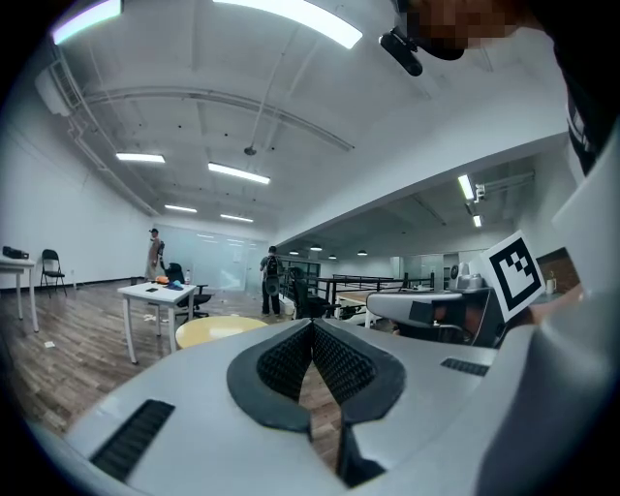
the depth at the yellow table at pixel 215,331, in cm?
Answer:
Depth: 72.5 cm.
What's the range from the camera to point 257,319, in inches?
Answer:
About 110.3 in from the camera.
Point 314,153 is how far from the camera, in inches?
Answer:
113.5 in, roughly.
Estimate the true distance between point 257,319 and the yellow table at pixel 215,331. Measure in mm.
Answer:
It's about 2366 mm.
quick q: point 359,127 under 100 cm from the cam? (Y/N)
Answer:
N
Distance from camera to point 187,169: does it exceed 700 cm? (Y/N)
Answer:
N
